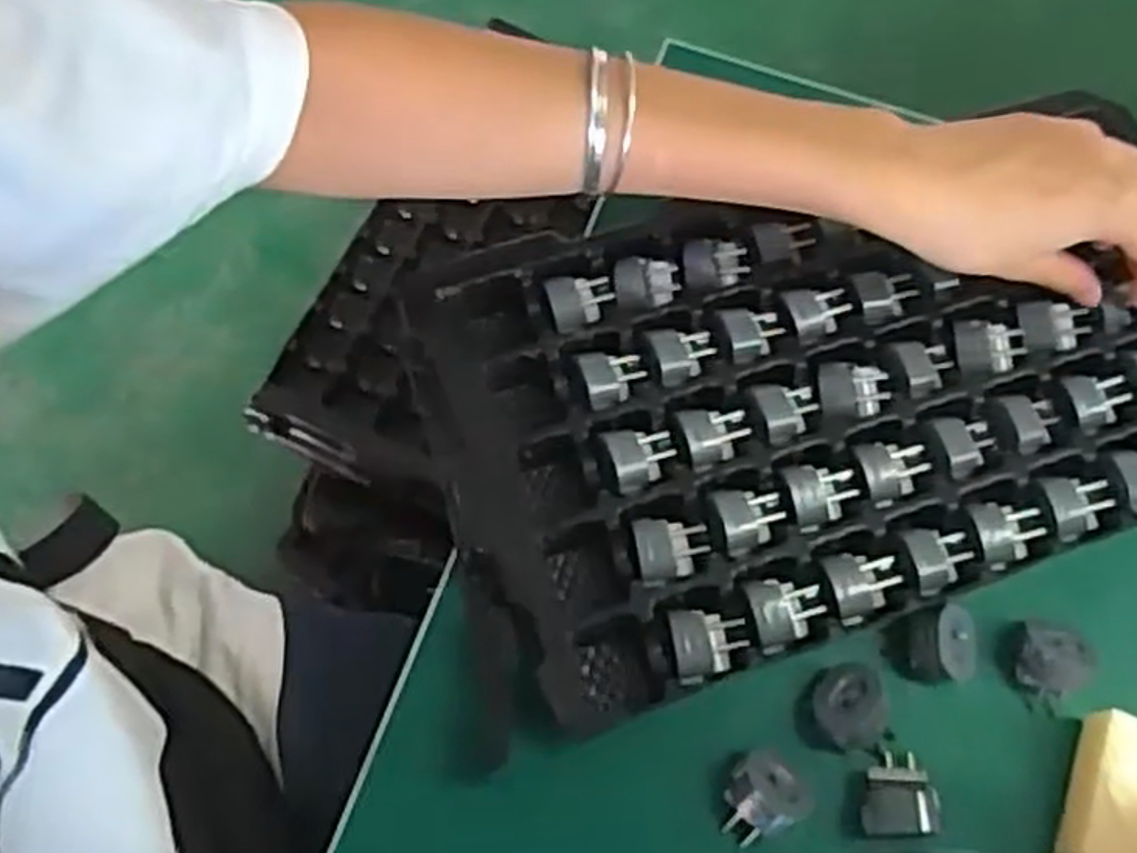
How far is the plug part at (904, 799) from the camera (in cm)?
39.9
